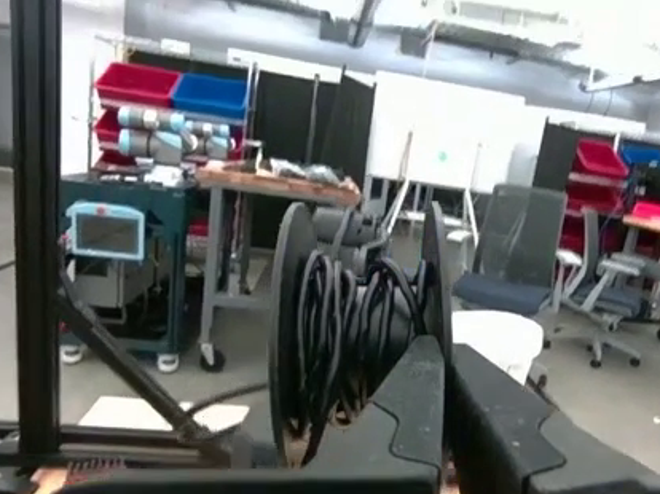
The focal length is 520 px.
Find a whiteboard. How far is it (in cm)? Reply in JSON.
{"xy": [459, 118], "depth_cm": 481.4}
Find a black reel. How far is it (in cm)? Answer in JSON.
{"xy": [391, 297], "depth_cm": 12.6}
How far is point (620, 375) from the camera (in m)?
3.34
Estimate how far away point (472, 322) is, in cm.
197.1
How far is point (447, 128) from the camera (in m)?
4.82
